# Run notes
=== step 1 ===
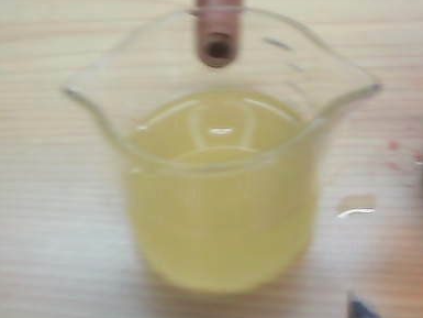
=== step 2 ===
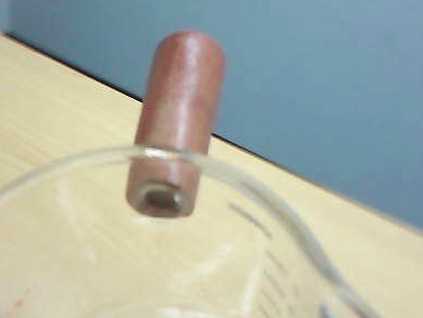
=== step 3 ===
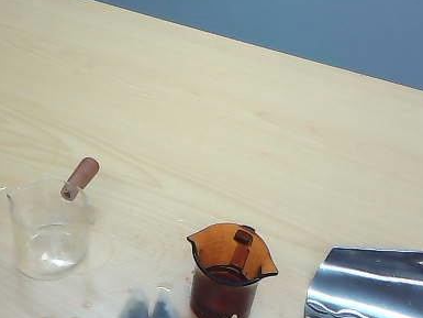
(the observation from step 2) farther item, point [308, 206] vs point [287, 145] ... point [287, 145]
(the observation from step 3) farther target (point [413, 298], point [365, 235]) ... point [365, 235]
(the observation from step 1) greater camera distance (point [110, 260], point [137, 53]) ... point [137, 53]
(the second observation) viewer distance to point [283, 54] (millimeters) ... 1688
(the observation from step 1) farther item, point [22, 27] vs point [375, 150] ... point [22, 27]
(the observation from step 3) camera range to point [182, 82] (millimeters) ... 692
